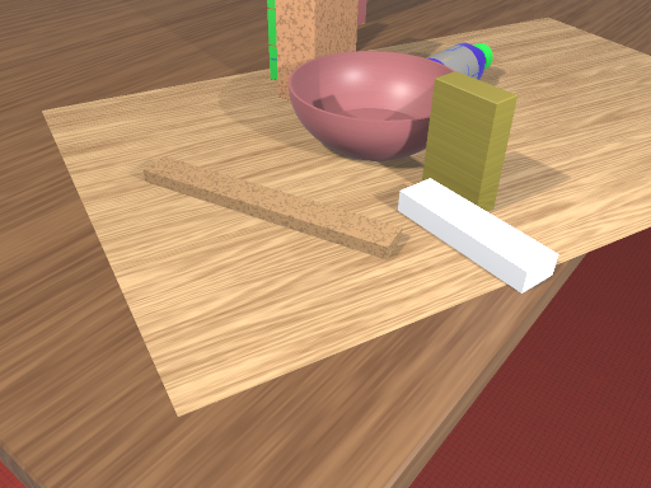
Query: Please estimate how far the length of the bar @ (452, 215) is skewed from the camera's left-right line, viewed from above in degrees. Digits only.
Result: 53
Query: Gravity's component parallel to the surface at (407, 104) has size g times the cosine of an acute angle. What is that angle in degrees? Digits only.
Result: 46
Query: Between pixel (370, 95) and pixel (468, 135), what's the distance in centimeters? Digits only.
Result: 20
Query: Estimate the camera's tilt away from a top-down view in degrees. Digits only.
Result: 53
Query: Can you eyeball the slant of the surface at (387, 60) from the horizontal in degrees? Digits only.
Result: 83
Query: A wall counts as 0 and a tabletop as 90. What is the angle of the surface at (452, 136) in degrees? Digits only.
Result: 0
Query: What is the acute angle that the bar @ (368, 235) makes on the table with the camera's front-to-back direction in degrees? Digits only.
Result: 63
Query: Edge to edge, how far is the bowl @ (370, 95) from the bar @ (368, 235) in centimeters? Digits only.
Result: 7
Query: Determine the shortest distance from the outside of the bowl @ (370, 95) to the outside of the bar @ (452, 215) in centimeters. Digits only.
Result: 4
